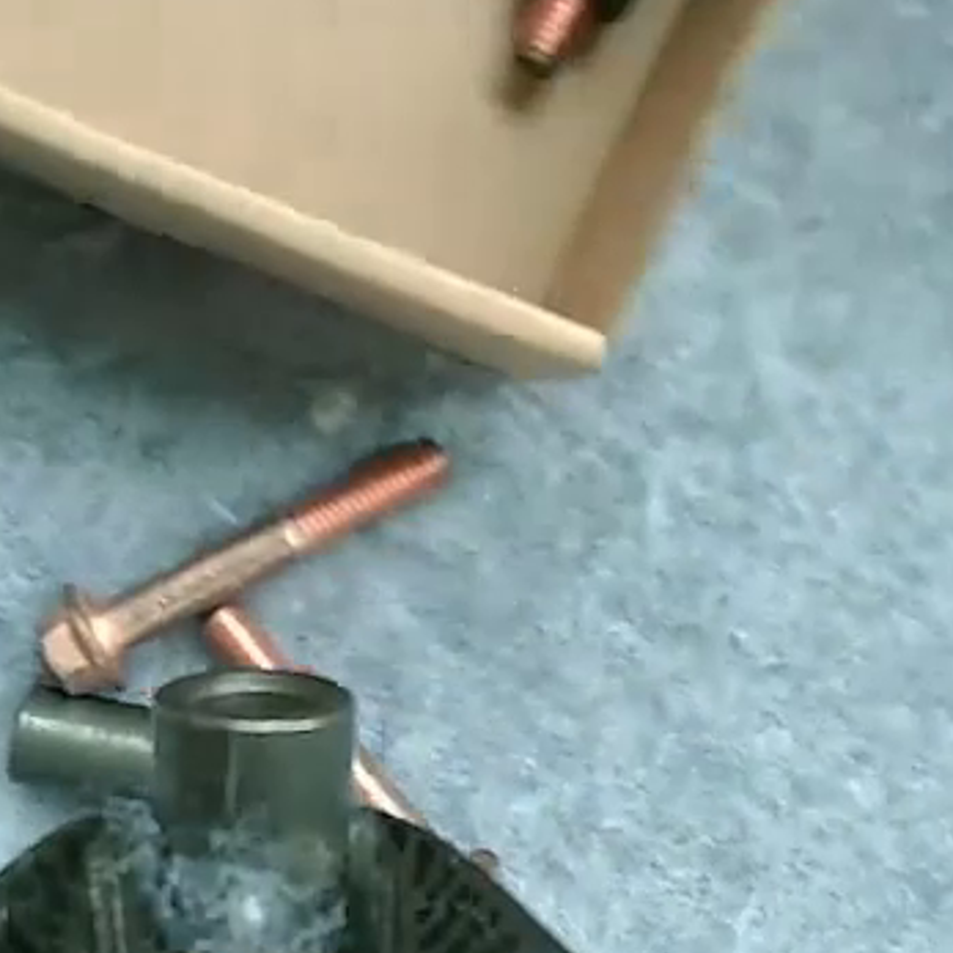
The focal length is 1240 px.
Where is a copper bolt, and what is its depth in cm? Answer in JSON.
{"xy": [83, 646], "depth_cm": 20.5}
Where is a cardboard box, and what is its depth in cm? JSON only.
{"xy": [284, 105], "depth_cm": 20.4}
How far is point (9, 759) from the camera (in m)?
0.209
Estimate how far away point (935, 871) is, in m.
0.231
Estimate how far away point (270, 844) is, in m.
0.107
